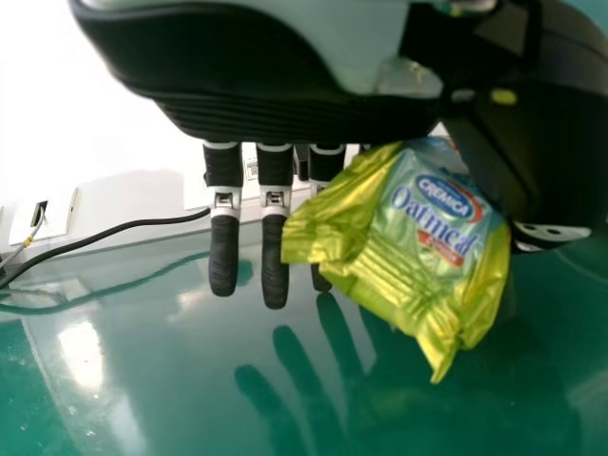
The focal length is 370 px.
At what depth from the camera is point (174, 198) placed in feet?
1.387

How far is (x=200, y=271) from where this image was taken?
31.1 cm

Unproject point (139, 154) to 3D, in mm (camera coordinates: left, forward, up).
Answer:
(231, 465, 86)

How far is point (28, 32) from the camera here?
43.3 centimetres

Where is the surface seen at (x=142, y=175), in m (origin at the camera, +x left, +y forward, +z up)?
(0.220, 0.455, 0.056)

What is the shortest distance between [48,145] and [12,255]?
0.181 metres

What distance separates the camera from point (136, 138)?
46.4 cm

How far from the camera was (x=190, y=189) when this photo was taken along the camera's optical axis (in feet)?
1.400

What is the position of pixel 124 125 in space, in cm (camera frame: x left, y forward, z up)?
(25.4, 46.1, 12.6)

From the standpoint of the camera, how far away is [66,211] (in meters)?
0.424

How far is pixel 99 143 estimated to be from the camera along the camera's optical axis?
460 mm

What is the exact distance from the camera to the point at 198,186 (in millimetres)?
428

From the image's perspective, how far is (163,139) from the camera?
46.7 centimetres
